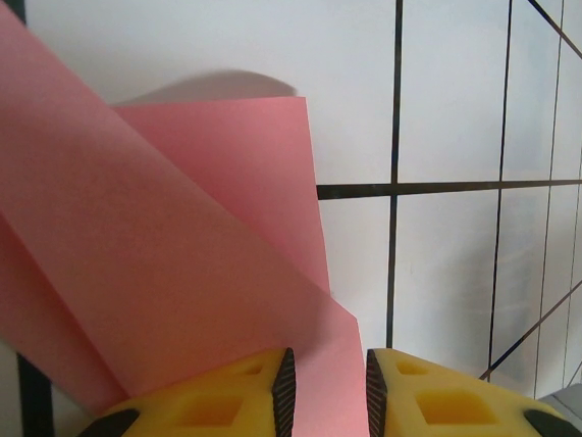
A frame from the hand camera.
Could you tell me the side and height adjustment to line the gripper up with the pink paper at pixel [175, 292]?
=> 1.1 in to the left and 1.1 in up
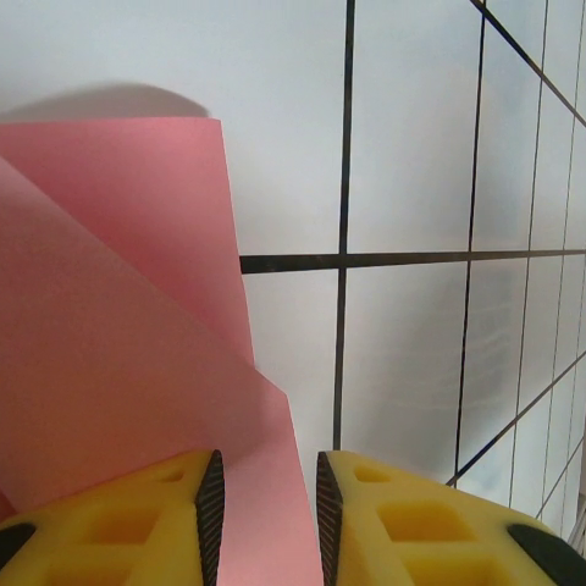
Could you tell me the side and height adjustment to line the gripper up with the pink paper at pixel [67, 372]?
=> 1.2 in to the left and 1.2 in up
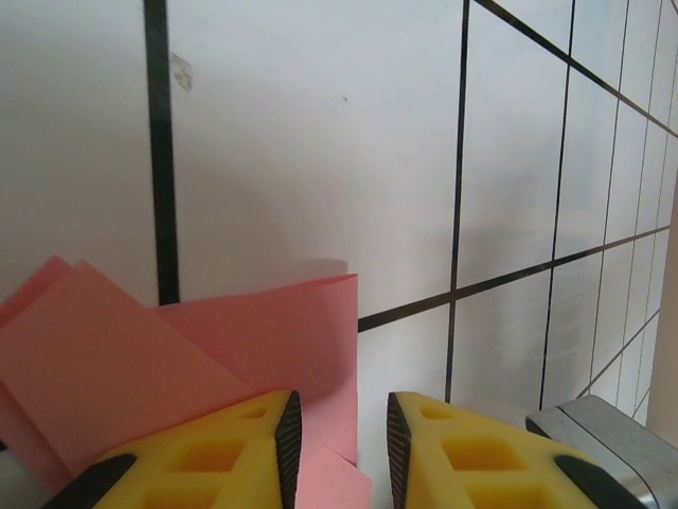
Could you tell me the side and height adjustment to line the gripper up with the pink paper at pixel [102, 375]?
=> 1.5 in to the left and 1.0 in up
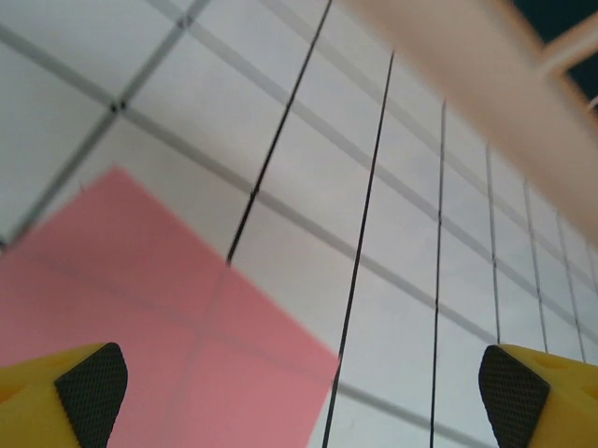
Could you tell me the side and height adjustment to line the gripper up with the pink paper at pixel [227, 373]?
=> 1.6 in to the left and 3.7 in down
